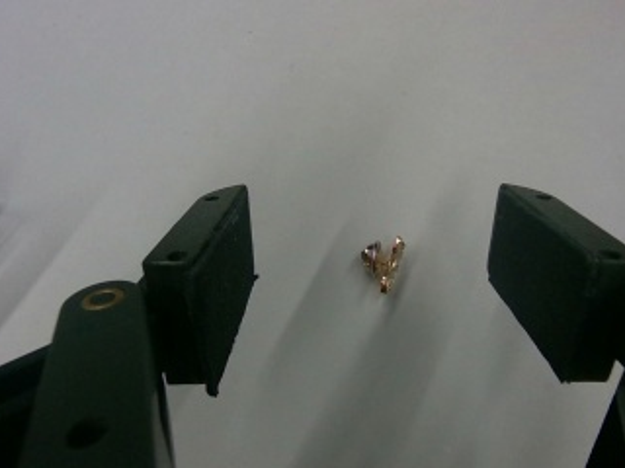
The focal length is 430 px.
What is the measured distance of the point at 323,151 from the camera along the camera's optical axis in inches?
5.70

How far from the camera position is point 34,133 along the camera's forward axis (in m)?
0.16

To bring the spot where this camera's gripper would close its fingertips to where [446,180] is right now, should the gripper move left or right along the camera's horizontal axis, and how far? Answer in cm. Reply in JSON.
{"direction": "right", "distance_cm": 2.7}

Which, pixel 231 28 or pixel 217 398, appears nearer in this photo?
pixel 217 398

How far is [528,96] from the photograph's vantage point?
0.474ft

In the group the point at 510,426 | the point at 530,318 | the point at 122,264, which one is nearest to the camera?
the point at 530,318

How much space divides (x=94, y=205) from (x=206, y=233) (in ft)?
0.27

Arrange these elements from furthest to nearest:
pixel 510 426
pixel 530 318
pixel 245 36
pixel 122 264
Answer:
pixel 245 36
pixel 122 264
pixel 510 426
pixel 530 318

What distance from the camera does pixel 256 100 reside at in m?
0.15

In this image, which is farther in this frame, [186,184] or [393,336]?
[186,184]

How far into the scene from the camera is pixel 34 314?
0.14m

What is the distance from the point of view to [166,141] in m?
0.15

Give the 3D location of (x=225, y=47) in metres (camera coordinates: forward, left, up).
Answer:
(0.161, 0.032, 0.070)

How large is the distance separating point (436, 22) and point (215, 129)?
0.09 meters

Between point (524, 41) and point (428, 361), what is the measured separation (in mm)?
121

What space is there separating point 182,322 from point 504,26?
15.5 cm

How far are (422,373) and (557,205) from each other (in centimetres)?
6.1

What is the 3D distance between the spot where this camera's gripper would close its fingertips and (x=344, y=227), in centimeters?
2.7

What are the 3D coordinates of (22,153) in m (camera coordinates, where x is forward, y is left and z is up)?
(0.154, 0.101, 0.028)

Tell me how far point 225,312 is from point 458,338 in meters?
0.07

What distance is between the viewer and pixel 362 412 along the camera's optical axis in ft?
0.39

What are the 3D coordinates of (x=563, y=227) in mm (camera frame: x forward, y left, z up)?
(78, -48, 1)

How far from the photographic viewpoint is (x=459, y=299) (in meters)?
0.13

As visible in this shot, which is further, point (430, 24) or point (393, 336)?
point (430, 24)

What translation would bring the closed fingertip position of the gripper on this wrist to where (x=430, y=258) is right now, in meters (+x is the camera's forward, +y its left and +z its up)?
(0.020, -0.019, -0.006)

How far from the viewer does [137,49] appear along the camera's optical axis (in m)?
0.16

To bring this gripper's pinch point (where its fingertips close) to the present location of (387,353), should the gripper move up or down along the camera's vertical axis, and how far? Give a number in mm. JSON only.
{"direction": "down", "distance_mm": 33}
